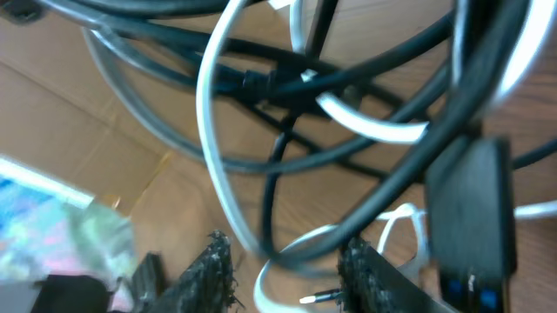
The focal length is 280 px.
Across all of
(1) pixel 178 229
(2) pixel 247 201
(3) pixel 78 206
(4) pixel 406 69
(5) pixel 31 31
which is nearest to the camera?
(4) pixel 406 69

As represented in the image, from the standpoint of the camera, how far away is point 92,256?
82.6 centimetres

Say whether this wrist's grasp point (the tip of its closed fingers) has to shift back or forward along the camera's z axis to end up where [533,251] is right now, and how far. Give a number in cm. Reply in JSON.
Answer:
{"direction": "forward", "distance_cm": 8.3}

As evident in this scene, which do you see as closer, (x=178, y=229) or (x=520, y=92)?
(x=520, y=92)

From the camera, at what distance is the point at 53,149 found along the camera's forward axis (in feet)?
2.389

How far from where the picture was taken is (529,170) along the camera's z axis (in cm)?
20.3

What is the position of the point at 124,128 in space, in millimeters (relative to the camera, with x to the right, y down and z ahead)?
(-430, -77, 800)

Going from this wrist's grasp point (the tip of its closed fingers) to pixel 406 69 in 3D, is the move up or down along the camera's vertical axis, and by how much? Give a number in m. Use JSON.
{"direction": "up", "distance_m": 0.141}

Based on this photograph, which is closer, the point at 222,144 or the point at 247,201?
the point at 247,201

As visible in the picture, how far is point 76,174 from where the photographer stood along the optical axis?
2.511 feet

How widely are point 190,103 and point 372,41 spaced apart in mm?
601

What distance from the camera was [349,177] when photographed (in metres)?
0.319

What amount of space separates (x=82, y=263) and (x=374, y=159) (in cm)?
89.9

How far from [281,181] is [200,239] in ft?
0.603

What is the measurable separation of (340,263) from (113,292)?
1.225 ft

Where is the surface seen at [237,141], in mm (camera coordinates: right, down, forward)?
(-80, -29, 586)

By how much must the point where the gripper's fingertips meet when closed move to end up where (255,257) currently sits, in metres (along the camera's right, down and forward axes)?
(-0.026, 0.095, 0.262)

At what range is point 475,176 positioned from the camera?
0.081 metres

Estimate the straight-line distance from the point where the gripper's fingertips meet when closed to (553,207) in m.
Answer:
0.202

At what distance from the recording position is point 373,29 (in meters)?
0.455

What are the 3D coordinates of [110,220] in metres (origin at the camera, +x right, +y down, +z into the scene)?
(-0.493, 0.194, 0.834)

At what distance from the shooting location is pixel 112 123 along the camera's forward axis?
783mm

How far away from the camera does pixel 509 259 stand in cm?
7.7

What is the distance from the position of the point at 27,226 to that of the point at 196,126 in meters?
0.510

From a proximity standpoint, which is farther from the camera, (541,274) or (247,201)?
(247,201)

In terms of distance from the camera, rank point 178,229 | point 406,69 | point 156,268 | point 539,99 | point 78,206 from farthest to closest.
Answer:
1. point 78,206
2. point 178,229
3. point 156,268
4. point 406,69
5. point 539,99

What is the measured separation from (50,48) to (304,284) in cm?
80.5
